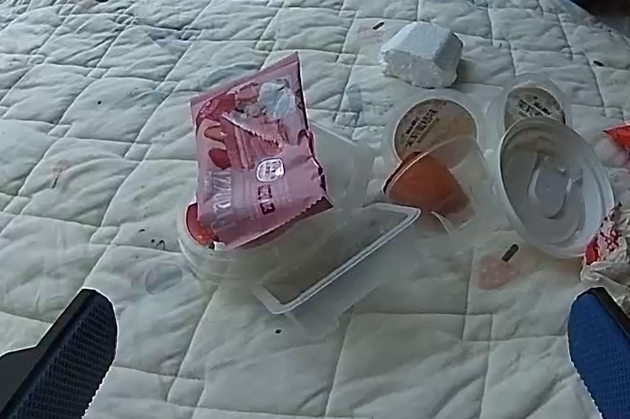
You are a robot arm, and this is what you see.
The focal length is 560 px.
From the camera's spot, on which side of the pink wrapper should I tell someone to look for the round white lid, left or right?
A: left B: right
B
Turning the picture a quarter turn counterclockwise, is the round white lid then above or below the pink wrapper?
A: above B: below
A
